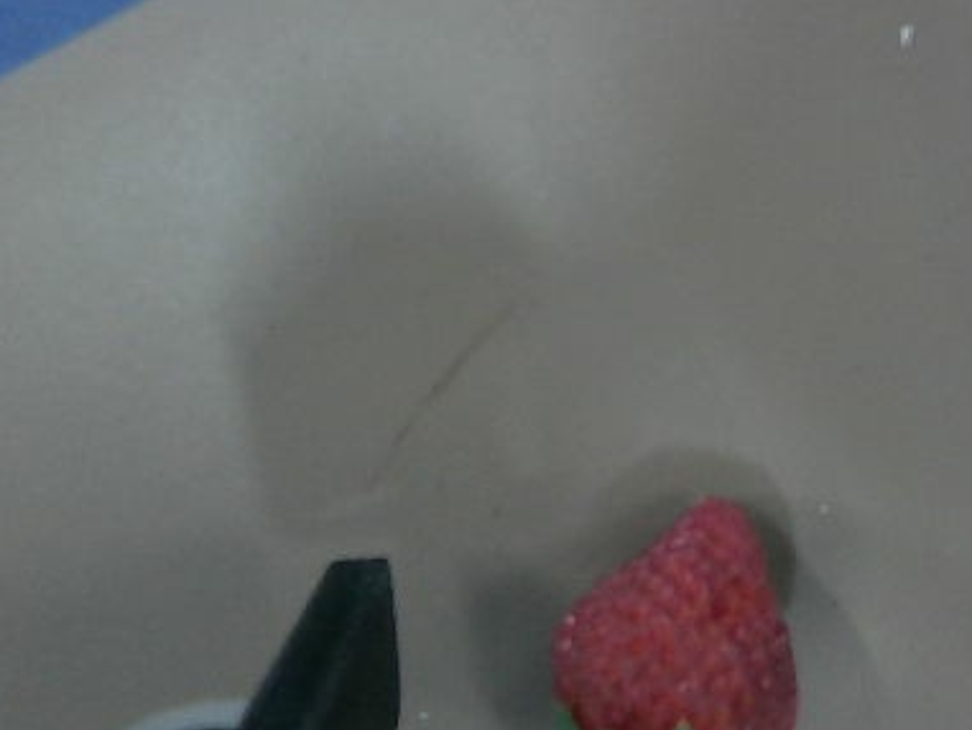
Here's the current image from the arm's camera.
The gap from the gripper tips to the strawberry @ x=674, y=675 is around 2.2cm.
